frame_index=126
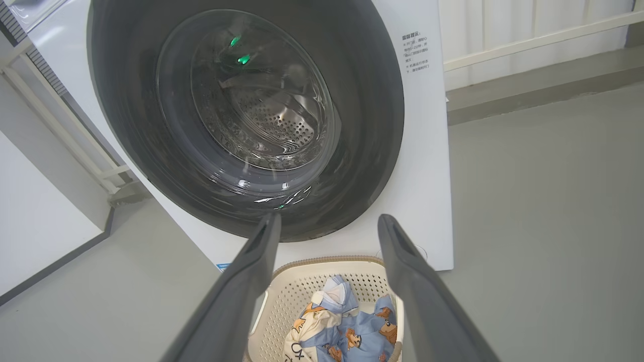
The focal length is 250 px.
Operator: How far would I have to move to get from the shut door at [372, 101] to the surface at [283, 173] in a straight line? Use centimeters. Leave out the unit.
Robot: 24.0
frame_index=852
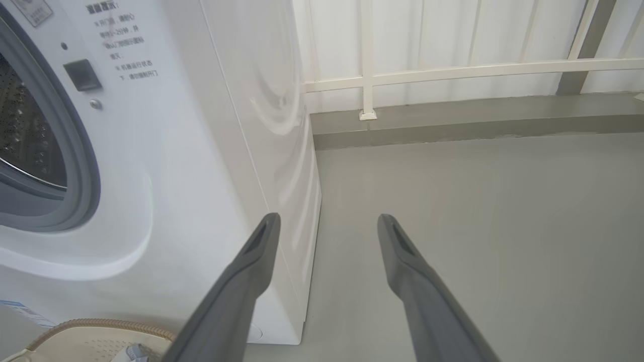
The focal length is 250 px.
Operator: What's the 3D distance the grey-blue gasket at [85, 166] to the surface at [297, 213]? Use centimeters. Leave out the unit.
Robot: 28.5
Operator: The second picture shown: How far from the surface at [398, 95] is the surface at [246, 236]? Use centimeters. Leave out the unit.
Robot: 112.2
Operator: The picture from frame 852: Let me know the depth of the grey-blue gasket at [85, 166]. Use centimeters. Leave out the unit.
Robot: 23.9
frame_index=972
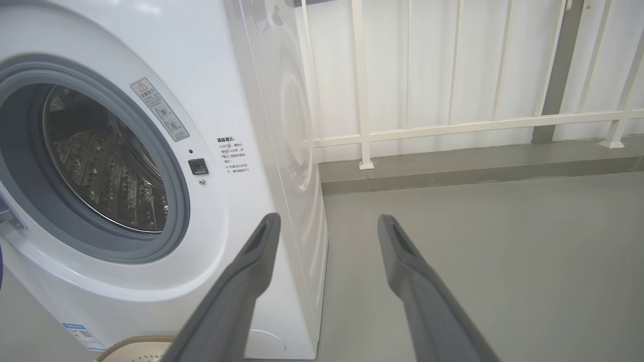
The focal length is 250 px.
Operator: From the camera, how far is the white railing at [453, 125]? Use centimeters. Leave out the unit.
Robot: 113.5
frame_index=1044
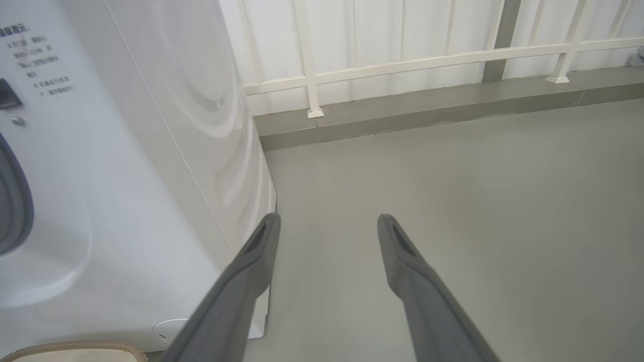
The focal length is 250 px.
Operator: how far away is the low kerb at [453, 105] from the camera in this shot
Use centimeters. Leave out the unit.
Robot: 103.0
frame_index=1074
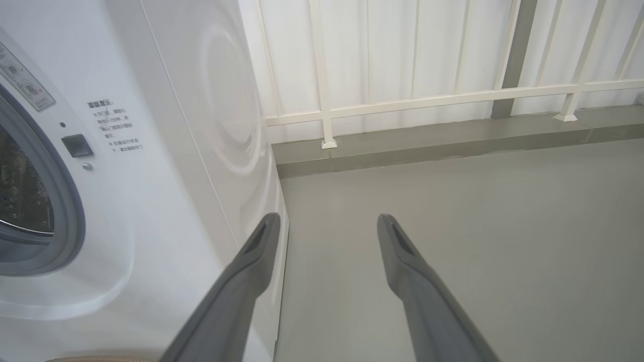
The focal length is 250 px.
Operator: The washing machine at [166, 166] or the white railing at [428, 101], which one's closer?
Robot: washing machine
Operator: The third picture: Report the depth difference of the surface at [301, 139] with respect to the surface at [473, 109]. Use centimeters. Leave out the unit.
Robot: -57.9
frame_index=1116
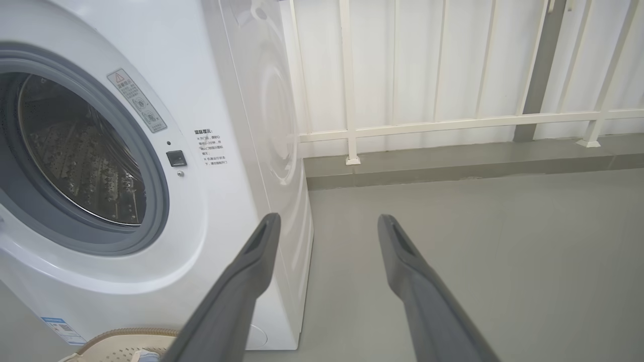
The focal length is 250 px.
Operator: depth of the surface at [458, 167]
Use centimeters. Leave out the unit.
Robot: 111.7
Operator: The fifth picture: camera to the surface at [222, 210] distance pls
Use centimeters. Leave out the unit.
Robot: 32.1
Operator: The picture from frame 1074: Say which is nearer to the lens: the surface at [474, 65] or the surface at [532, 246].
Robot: surface at [532, 246]
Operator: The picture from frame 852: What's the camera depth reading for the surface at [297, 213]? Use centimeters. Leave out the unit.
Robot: 44.2
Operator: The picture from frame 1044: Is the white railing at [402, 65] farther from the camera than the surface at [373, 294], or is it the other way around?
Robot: white railing at [402, 65]
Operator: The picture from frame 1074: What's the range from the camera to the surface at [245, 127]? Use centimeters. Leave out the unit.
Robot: 46.6
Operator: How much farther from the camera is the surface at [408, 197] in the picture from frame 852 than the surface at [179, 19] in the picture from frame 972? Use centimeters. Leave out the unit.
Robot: 50.6
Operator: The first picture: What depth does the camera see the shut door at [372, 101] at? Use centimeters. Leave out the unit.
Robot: 31.7
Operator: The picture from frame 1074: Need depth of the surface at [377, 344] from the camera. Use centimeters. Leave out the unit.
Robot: 49.3
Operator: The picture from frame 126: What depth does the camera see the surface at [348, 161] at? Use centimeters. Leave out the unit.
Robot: 39.0
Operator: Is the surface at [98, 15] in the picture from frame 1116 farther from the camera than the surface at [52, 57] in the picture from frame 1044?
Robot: Yes.
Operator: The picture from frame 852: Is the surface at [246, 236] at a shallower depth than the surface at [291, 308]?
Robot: Yes.
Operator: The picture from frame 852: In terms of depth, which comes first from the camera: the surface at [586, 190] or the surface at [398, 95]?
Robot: surface at [586, 190]
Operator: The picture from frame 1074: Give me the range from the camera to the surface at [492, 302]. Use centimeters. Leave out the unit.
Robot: 53.1
